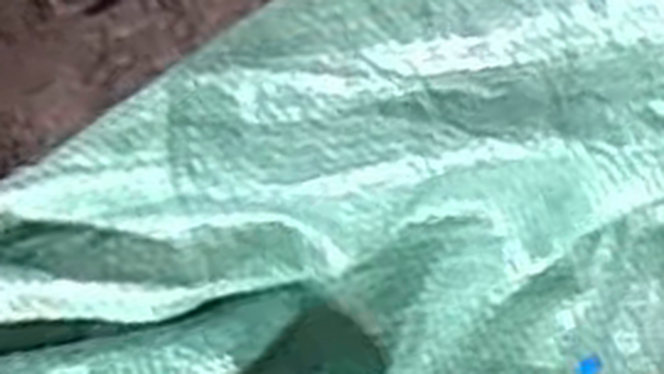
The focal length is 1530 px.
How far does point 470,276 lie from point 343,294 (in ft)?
0.16

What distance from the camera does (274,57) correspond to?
55.4 cm

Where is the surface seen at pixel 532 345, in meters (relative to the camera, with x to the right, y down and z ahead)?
(0.078, 0.062, 0.596)

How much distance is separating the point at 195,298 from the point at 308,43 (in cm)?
10.0

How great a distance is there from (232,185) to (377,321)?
91mm

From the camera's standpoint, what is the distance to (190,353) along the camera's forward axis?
21.88 inches

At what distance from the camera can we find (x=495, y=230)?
1.965 feet

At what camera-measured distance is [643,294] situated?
59.0 centimetres

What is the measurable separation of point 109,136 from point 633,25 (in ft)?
0.63

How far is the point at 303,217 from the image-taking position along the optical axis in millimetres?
555

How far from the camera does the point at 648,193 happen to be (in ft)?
1.81

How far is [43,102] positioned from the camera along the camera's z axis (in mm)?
676

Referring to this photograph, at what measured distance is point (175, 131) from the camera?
54.8 cm

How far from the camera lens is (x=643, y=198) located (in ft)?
1.81

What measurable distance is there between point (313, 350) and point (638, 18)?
179 millimetres

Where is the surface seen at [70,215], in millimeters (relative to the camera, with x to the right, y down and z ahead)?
(-92, 10, 554)

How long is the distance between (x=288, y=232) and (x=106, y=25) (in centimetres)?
16.5

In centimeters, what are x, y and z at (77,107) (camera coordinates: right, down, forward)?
(-10.8, -3.4, 67.0)
